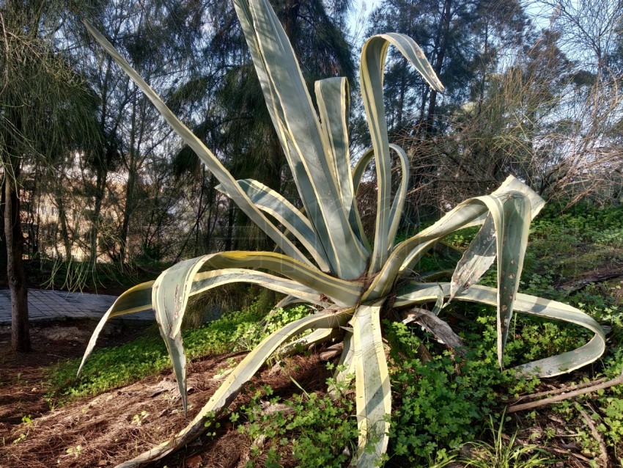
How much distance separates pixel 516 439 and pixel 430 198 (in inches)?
110

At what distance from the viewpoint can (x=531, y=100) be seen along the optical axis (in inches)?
149

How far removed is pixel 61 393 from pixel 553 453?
262 cm

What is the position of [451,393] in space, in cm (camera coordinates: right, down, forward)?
(49, 56, 150)

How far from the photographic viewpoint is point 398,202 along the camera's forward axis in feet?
6.93

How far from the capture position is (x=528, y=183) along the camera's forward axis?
3.90m

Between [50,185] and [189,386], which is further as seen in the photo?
[50,185]

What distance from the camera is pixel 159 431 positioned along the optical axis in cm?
164

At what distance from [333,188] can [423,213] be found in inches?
97.4

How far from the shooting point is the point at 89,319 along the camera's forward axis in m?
4.93

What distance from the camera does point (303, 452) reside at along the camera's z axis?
1366 mm

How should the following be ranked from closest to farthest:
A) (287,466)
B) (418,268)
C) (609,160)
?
(287,466) < (418,268) < (609,160)

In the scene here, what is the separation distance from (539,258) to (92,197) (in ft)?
11.2

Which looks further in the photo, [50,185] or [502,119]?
[502,119]

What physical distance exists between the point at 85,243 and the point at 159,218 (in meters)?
2.04

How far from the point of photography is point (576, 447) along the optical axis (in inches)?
58.2

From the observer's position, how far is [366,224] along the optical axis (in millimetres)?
3475

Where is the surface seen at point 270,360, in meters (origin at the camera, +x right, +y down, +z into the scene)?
(-0.20, 0.60, 2.04)

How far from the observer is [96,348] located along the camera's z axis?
159 inches

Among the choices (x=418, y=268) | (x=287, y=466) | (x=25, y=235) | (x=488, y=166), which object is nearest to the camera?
(x=287, y=466)

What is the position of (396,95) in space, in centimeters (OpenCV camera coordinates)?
(118, -192, 593)

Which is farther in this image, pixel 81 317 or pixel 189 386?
pixel 81 317

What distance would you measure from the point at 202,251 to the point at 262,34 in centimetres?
279
